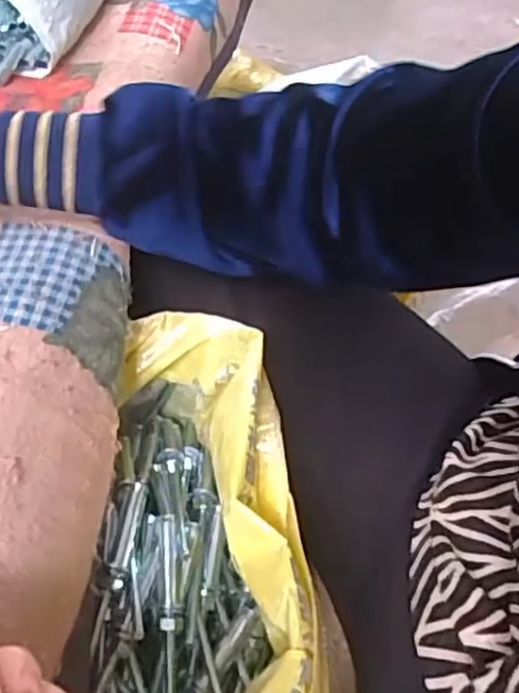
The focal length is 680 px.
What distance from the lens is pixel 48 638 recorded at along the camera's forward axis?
0.327 m

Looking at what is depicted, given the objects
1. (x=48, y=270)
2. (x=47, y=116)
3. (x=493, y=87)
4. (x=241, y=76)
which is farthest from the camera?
(x=241, y=76)

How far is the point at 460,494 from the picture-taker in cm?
38.1

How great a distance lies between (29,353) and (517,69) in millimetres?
275

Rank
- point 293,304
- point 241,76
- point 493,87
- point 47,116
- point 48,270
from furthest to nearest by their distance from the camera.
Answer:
point 241,76 → point 293,304 → point 48,270 → point 47,116 → point 493,87

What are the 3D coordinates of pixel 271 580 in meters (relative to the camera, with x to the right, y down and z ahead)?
(0.003, 0.115, 0.377)

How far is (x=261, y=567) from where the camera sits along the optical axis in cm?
38.3

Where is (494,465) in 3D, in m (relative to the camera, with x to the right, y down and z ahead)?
(0.120, 0.058, 0.393)

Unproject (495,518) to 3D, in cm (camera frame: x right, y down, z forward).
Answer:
(11.1, 7.9, 36.7)

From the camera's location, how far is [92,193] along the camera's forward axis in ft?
1.258

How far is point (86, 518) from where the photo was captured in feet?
1.204

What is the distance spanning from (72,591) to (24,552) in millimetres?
42

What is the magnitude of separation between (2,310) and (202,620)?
8.38 inches

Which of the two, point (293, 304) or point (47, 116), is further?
point (293, 304)

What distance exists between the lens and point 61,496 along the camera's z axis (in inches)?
13.76

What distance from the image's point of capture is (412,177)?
316mm

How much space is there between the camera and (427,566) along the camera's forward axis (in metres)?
0.370

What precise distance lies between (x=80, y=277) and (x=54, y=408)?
3.54 inches

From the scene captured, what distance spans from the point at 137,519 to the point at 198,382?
9.6 centimetres

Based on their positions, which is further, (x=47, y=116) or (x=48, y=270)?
(x=48, y=270)

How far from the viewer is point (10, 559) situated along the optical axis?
31.3 centimetres

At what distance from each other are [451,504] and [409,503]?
0.078 metres
